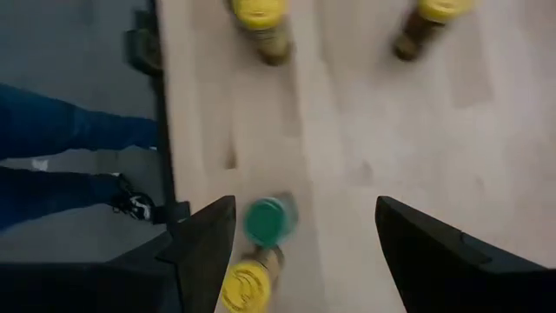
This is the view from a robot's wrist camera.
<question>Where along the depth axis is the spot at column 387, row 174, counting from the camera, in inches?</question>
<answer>~13.8 inches.</answer>
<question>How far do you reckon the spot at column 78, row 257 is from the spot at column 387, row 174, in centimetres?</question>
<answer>~150.2 centimetres.</answer>
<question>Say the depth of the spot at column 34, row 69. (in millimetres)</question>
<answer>~1372 millimetres.</answer>
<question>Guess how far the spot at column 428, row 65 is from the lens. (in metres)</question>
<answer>~0.354 metres.</answer>
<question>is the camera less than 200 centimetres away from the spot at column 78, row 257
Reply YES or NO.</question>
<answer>YES.</answer>
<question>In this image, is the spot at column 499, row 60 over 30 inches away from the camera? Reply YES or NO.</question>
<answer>NO.</answer>
